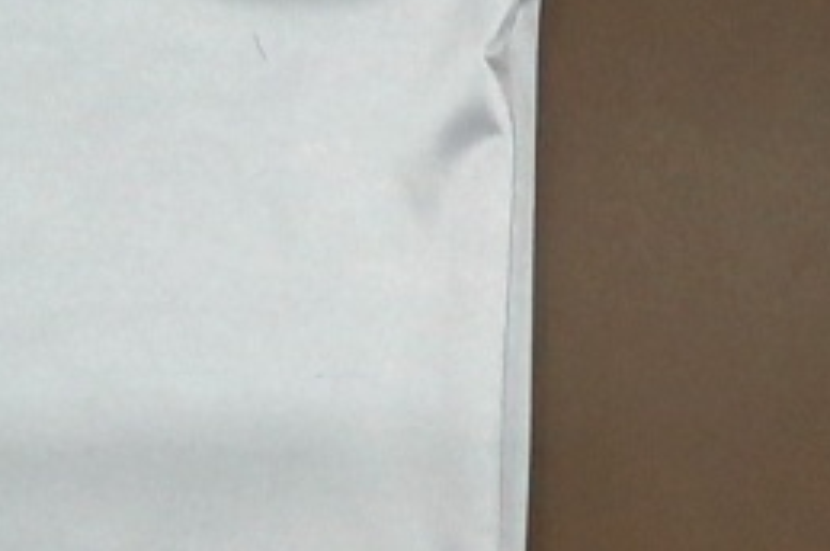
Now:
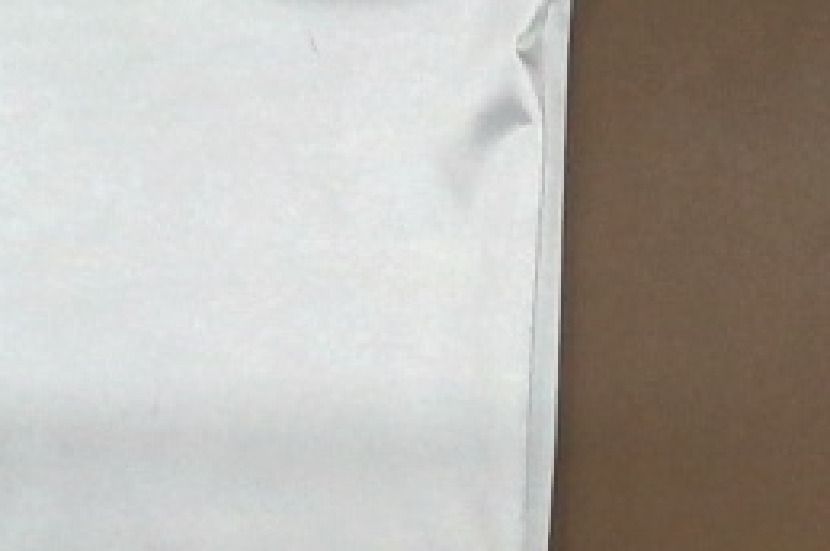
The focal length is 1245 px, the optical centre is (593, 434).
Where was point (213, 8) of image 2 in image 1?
[149, 9]
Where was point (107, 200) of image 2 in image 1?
[32, 219]
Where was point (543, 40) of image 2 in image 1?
[511, 45]
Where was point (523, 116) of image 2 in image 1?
[492, 127]
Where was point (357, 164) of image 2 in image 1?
[310, 179]
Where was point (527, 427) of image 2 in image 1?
[499, 459]
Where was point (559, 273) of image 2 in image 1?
[530, 294]
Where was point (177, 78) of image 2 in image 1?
[110, 86]
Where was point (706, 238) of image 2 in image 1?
[685, 256]
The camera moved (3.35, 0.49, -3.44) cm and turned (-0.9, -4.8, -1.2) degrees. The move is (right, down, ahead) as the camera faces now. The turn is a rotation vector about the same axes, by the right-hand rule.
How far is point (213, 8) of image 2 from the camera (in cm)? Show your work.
Same point in image 1: (149, 9)
Lens distortion: small
Without the rotation = (149, 9) rotated by (0.9, 4.8, 1.2) degrees = (270, -10)
Parallax in x = 270 - 213 = 57 px
Pixels from centre = 270 - 593 = -323 px
Depth = (focal length · move right - pixels from centre · move ahead) / parallax = (1245 · 3.35 - (-323) · (-3.44)) / 57 = (4170.75 - 1111.12) / 57 = 3059.63 / 57 = 53.7 cm
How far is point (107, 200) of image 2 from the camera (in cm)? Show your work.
Same point in image 1: (32, 219)
Lens distortion: small
Without the rotation = (32, 219) rotated by (0.9, 4.8, 1.2) degrees = (156, 196)
Parallax in x = 156 - 107 = 49 px
Pixels from centre = 156 - 593 = -437 px
Depth = (focal length · move right - pixels from centre · move ahead) / parallax = (1245 · 3.35 - (-437) · (-3.44)) / 49 = (4170.75 - 1503.28) / 49 = 2667.47 / 49 = 54.4 cm
